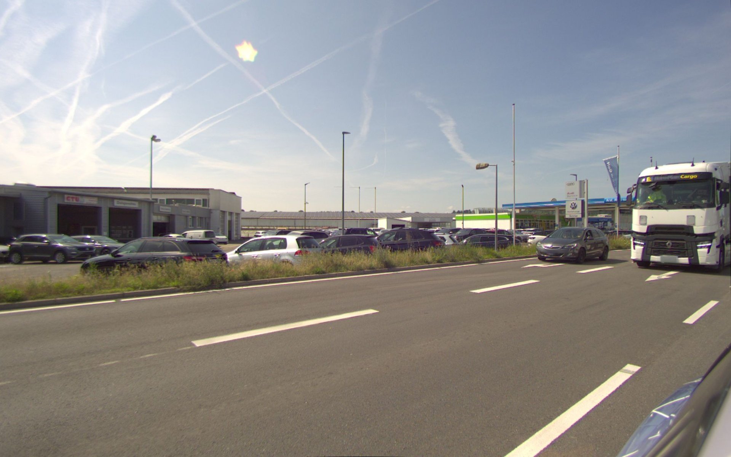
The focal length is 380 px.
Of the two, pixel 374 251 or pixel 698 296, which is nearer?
pixel 698 296

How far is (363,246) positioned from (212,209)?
45.2 m

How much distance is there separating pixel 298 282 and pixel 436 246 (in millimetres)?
7118

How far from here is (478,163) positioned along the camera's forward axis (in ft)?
58.3

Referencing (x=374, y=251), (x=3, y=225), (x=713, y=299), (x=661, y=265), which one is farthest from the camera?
(x=3, y=225)

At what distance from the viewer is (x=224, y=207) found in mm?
57248

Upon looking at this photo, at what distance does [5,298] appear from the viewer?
6263 millimetres

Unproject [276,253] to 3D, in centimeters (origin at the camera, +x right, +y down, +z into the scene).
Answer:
(-269, 91, 1216)

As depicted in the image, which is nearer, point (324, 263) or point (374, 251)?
point (324, 263)

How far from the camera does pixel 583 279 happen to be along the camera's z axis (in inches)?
414

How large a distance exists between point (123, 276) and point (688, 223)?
1718 cm

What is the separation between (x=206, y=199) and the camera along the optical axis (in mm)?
53712

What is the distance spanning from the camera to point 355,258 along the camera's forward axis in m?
11.9

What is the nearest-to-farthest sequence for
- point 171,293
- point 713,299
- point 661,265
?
1. point 171,293
2. point 713,299
3. point 661,265

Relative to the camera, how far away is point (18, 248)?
1993 cm

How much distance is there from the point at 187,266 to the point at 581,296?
866cm

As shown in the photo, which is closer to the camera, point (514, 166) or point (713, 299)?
point (713, 299)

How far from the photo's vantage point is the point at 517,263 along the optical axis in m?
14.5

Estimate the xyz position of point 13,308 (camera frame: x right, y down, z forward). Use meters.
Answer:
(-5.59, 1.31, 6.09)

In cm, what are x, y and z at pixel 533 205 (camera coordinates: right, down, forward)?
(2763, -296, 6052)

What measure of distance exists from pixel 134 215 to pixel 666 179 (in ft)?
128

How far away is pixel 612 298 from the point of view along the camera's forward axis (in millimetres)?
7851

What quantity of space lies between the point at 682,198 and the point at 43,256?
2879cm
